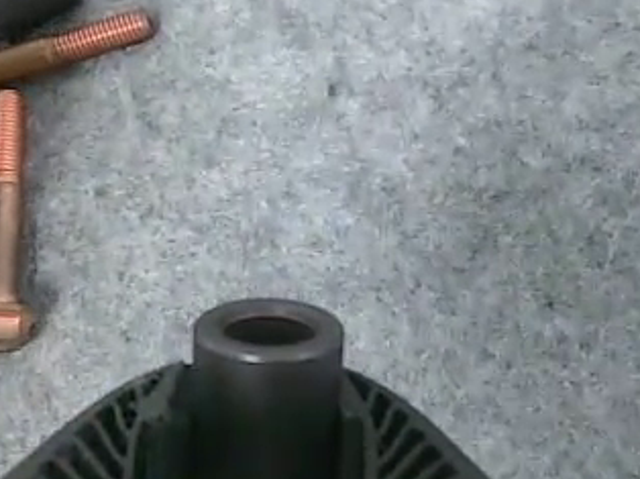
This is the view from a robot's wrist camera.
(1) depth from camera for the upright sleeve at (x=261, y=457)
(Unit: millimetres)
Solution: 109 mm.
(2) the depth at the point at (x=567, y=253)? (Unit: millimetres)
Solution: 236 mm.
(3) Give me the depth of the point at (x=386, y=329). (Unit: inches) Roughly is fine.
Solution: 9 in.
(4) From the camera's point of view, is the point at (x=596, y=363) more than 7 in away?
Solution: Yes.
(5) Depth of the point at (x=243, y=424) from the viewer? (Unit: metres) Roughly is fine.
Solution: 0.11 m.
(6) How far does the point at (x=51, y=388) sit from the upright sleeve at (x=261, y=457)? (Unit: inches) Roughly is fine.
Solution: 6 in.
